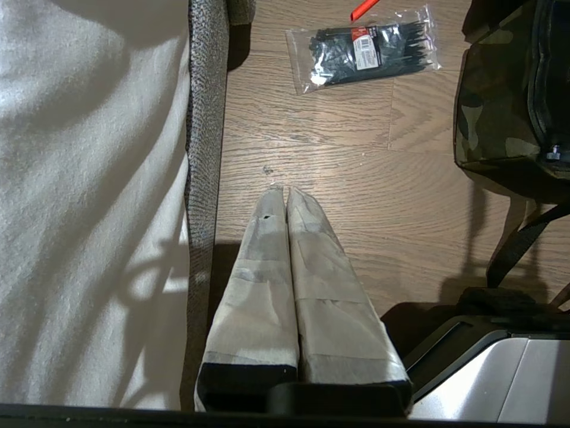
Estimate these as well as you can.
The estimated depth of the surface at (559, 61) from the camera is 48.4 centimeters.
The estimated depth of the surface at (360, 93) from the camera is 62.2 centimeters.
The estimated depth of the surface at (443, 380) from the camera is 38.1 centimeters.
The estimated depth of the surface at (561, 21) from the camera is 48.5 centimeters.
The estimated depth of the surface at (418, 113) from the camera is 62.9 centimeters.
The estimated depth of the surface at (424, 60) from the camera is 62.6 centimeters.
The surface at (471, 182) is at a depth of 63.5 centimeters.
Measured in 3D, the distance from the surface at (418, 113) to the surface at (443, 380) is 40.5 centimeters.
